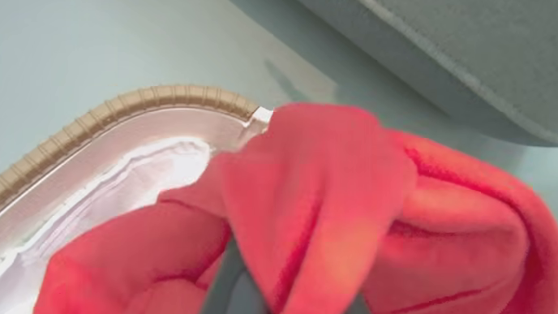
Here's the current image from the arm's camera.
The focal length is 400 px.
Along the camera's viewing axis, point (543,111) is 294 mm out.
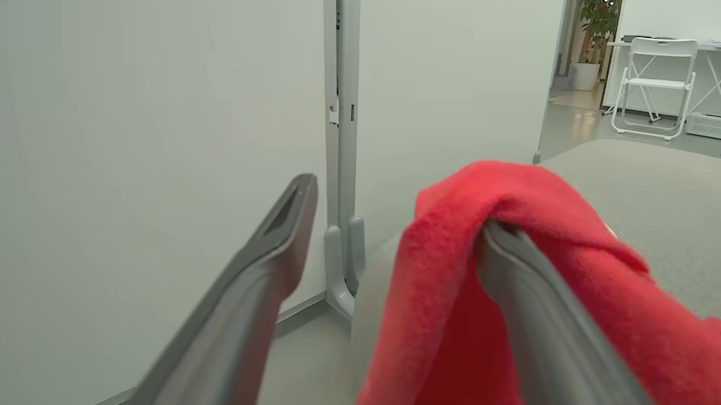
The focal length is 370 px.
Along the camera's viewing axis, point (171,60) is 568 mm out.
